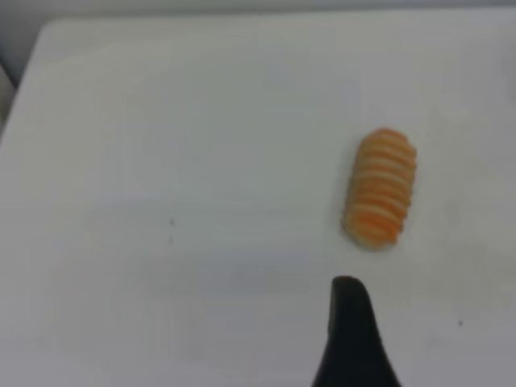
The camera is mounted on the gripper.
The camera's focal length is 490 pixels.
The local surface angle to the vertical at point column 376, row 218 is 74 degrees.
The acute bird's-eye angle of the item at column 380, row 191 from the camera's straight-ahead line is 18 degrees.
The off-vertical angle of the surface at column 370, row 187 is 70 degrees.
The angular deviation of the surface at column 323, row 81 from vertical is 90 degrees.
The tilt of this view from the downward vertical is 34 degrees.
